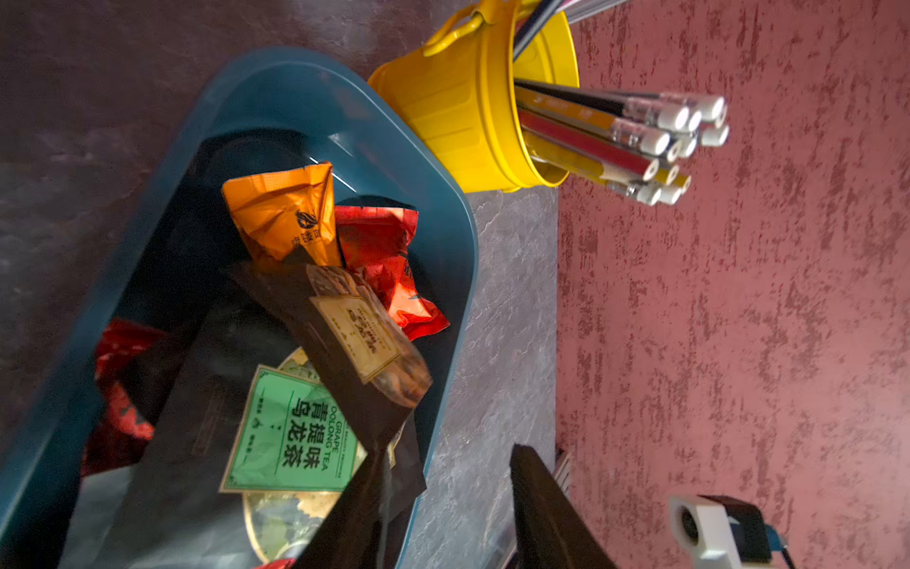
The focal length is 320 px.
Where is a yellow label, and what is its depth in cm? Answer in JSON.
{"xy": [355, 325], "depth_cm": 13.2}
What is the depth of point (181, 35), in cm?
14.0
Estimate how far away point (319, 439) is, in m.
0.121
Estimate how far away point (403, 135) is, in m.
0.162
